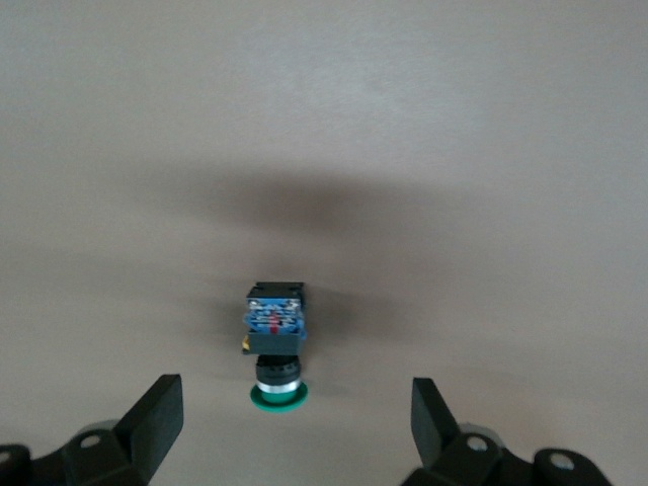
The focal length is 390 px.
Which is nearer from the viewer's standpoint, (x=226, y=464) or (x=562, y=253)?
(x=562, y=253)

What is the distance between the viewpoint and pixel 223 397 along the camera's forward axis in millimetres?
284

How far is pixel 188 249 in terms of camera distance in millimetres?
256

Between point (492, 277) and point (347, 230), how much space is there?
0.099m

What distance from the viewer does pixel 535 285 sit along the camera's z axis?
0.254m

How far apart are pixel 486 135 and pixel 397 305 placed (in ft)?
0.392

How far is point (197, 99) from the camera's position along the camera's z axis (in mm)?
232

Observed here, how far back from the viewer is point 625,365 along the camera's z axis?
0.267 meters

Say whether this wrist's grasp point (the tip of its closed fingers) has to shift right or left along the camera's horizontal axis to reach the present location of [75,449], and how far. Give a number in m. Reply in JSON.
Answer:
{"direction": "left", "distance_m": 0.055}

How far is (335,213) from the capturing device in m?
0.247

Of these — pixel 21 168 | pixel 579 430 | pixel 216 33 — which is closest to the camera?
pixel 216 33

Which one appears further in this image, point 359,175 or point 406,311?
point 406,311

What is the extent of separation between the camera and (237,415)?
0.288 meters

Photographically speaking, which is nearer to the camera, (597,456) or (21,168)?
(21,168)

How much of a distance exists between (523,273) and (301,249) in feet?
0.476

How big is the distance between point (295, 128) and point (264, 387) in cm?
16.2

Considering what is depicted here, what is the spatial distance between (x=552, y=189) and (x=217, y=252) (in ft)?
0.702

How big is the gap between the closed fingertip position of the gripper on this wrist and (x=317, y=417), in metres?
0.139

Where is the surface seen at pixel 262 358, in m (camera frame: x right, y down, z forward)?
(-0.041, 0.073, 0.249)

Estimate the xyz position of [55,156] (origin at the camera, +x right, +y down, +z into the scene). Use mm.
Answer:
(-170, -55, 243)

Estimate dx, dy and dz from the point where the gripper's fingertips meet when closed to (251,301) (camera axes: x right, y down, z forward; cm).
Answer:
(-3.5, -2.6, 7.3)

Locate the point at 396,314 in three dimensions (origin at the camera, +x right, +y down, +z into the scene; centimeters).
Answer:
(4.7, 4.7, 26.3)

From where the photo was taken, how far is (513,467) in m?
0.102

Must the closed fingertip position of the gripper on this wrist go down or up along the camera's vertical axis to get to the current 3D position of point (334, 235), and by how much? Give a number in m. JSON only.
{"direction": "up", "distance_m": 0.066}

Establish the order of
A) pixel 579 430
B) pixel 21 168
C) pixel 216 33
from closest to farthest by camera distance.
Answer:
pixel 216 33 → pixel 21 168 → pixel 579 430

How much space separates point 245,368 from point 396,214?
0.150 m

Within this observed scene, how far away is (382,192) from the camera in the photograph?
0.242 meters
